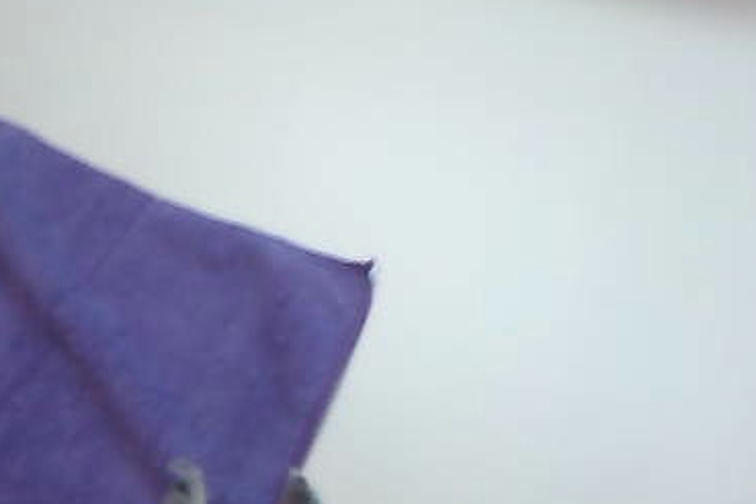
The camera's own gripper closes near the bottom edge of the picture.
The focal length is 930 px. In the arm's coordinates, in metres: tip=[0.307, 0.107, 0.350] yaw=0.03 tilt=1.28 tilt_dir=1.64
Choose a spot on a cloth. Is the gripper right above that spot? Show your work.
Cloth: pixel (15, 326)
Where the gripper would land: below the image
Offset right in the image ≈ -0.206 m
Offset up in the image ≈ 0.204 m
Image right, in the arm's axes = (cos(yaw), sin(yaw)) = (cos(0.03), sin(0.03)) = (1.000, 0.030)
Image up, in the arm's axes = (-sin(yaw), cos(yaw)) = (-0.030, 1.000)
Move = offset right · image right + offset up · image up = -0.206 · (1.000, 0.030) + 0.204 · (-0.030, 1.000) = (-0.212, 0.198) m
New position = tip + move = (0.307, 0.107) + (-0.212, 0.198) = (0.095, 0.305) m
Distance to move = √((-0.212)² + 0.198²) = 0.290 m
Lined up (within 0.02 m)? 0.290 ≥ 0.02, so no
